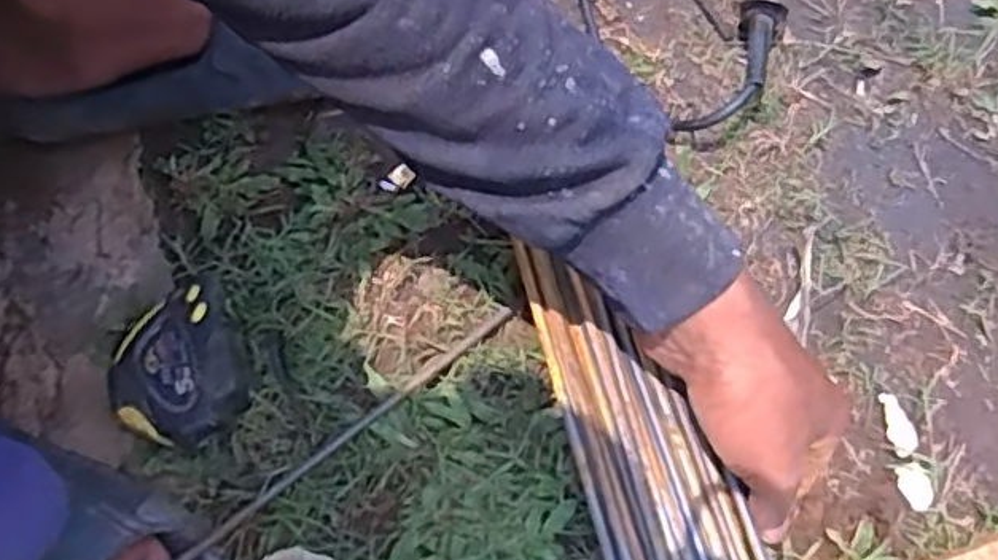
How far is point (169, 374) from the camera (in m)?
0.450
